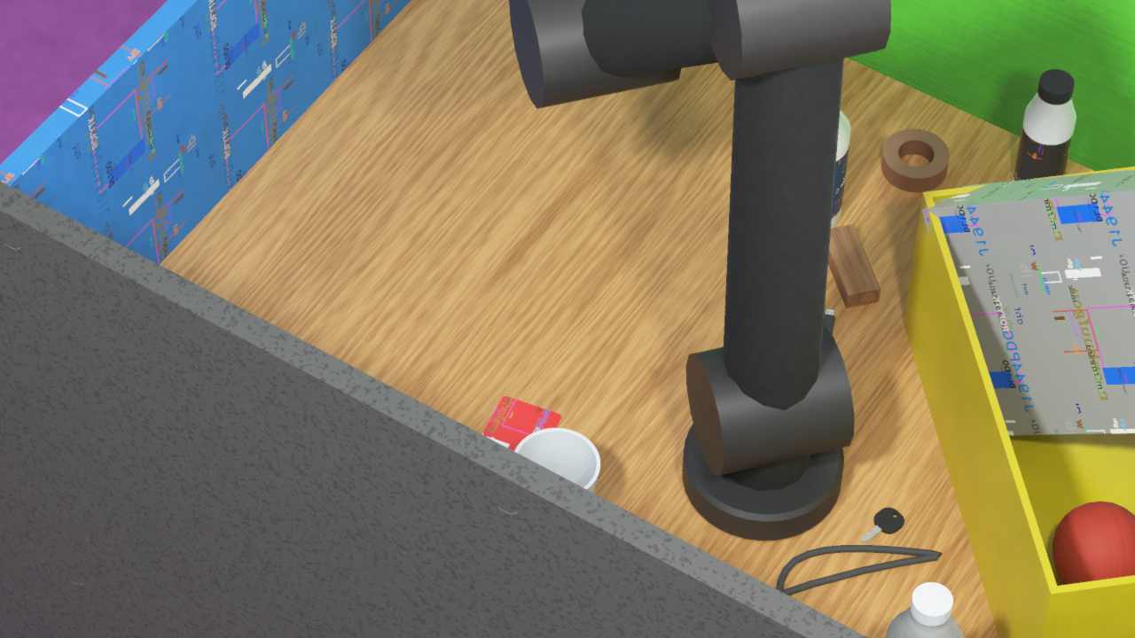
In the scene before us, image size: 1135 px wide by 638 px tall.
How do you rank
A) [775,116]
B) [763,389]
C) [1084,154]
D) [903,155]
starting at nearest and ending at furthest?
[775,116]
[763,389]
[903,155]
[1084,154]

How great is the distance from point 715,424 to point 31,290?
60.8cm

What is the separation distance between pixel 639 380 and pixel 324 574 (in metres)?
0.569

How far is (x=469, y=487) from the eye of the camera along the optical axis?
2005 mm

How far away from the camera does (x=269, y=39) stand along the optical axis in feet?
9.085

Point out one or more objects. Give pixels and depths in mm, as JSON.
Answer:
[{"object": "bottle", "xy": [1047, 128], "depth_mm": 2753}]

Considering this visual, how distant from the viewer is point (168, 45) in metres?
2.619

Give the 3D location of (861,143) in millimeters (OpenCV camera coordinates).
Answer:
(264, -157, 2875)

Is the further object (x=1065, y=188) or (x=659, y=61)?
(x=1065, y=188)

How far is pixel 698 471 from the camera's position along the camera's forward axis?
8.528 feet

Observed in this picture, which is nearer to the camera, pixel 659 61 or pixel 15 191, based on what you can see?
pixel 15 191

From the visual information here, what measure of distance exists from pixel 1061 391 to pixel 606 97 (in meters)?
0.556

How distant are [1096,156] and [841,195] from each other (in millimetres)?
380

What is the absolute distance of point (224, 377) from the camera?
208.6cm

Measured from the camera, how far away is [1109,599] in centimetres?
238.4

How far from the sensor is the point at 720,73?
2928mm

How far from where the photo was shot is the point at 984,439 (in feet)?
8.229

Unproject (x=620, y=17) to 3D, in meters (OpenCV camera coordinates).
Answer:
(0.039, -0.221, 2.346)
